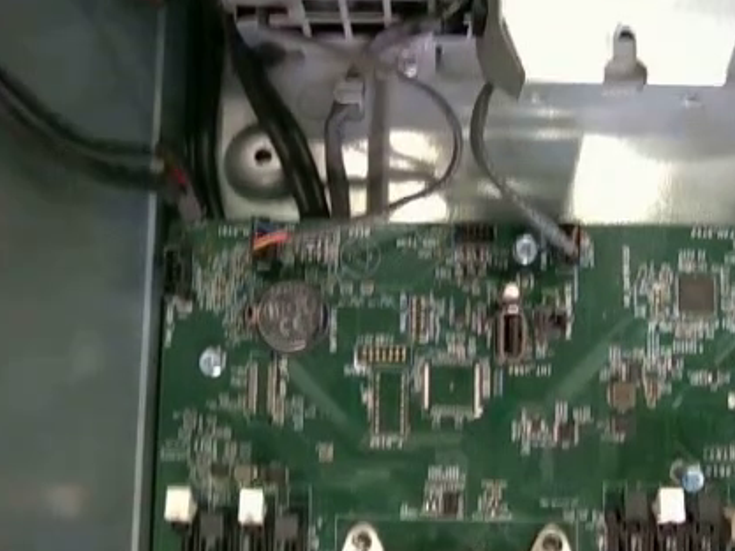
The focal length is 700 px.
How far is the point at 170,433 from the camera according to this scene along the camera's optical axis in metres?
0.211

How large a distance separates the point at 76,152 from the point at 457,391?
4.75 inches

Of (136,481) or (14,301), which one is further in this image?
(136,481)

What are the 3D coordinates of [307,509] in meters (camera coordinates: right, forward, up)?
(-0.018, 0.204, -0.070)

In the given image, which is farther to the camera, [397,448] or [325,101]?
[325,101]

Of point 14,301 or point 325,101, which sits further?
point 325,101

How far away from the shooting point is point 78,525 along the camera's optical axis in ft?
0.553

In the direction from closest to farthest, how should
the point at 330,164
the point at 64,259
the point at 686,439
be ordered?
the point at 64,259, the point at 686,439, the point at 330,164

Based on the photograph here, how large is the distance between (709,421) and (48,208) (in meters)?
0.187

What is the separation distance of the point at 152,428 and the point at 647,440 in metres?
0.148

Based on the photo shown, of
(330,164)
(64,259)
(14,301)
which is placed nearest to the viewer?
(14,301)

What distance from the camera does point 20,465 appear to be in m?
0.145

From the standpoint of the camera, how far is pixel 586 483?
0.200 meters

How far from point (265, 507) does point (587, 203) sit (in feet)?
0.456

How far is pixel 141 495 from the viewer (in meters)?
0.203

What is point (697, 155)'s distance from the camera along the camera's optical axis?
228 millimetres

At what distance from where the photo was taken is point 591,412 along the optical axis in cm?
20.3

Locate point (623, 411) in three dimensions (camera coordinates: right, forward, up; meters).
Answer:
(0.076, 0.202, -0.040)

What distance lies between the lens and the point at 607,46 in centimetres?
13.5

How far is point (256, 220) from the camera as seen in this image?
0.681 ft

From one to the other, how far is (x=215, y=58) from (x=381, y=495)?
155mm

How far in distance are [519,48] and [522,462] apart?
0.395ft

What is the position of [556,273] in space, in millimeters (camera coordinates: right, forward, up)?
(57, 211, 0)
